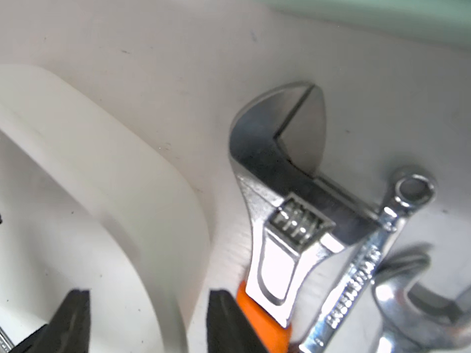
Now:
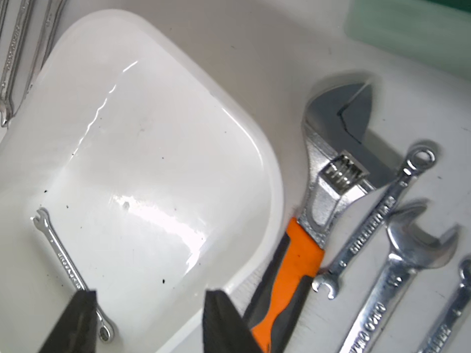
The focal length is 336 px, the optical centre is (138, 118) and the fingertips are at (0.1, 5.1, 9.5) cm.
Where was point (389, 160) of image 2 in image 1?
[363, 190]
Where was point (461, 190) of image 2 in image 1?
out of view
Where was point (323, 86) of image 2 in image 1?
[250, 94]
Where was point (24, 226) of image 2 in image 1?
out of view
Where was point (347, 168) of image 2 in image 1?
[302, 215]
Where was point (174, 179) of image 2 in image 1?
[89, 240]
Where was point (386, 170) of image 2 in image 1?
[360, 214]
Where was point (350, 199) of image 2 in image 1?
[314, 259]
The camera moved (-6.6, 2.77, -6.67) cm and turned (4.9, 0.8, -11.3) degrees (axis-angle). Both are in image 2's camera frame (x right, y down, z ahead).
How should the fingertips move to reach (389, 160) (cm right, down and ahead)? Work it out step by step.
Match in image 1: (363, 190)
Lens distortion: small
Corrected for the turn = (363, 190) rotated by (-4.9, -0.8, 11.3) degrees = (341, 263)
Disparity in y = 263 - 160 = 103 px
Pixels from centre = 263 - 118 = 145 px
Depth = (focal length * move down - pixels from centre * move ahead) / disparity = (336 * 2.77 - 145 * (-6.67)) / 103 = (930.72 - (-967.15)) / 103 = 1897.87 / 103 = 18.4 cm
Right of the camera = (x - centre x) * depth / focal length = (389 - 138) * 18.4 / 336 = 13.7 cm
Down from the camera = (y - centre y) * depth / focal length = (160 - 118) * 18.4 / 336 = 2.3 cm
From the fingertips = (right, down, depth) - fingertips = (13.7, 2.3, 18.4) - (0.1, 5.1, 9.5) = (13.6, -2.8, 8.9) cm
Between the fingers? no
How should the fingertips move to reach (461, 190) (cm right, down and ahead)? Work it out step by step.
Match in image 1: out of view, so can't triangulate
Depth by eye: about 16.9 cm
Right of the camera: about 16.3 cm
Down from the camera: about 3.4 cm
From the fingertips = (right, down, depth) - fingertips = (16.3, 3.4, 16.9) - (0.1, 5.1, 9.5) = (16.2, -1.7, 7.4) cm
Between the fingers? no
